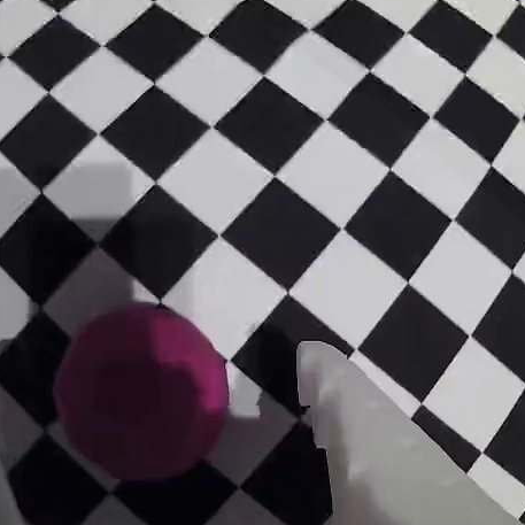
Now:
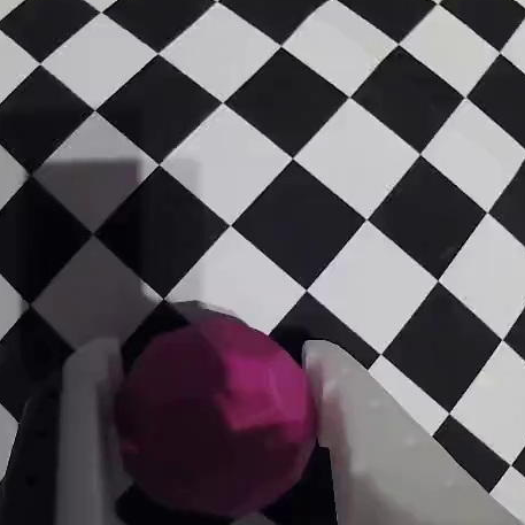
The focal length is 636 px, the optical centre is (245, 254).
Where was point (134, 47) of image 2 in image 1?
[133, 78]
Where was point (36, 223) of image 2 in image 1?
[45, 235]
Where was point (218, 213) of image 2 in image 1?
[208, 224]
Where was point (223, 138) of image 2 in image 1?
[212, 158]
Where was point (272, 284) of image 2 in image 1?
[256, 287]
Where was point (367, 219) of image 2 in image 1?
[341, 229]
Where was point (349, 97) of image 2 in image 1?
[325, 119]
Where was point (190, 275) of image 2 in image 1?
[183, 280]
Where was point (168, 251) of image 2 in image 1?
[163, 258]
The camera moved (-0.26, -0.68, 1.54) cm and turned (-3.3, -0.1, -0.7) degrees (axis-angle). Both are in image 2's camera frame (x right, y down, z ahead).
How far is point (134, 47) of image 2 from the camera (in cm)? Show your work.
In image 1: (133, 78)
Lens distortion: too large to triangulate
Depth ≈ 13.9 cm
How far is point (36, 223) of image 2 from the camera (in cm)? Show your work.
In image 1: (45, 235)
Lens distortion: too large to triangulate
Depth ≈ 12.9 cm
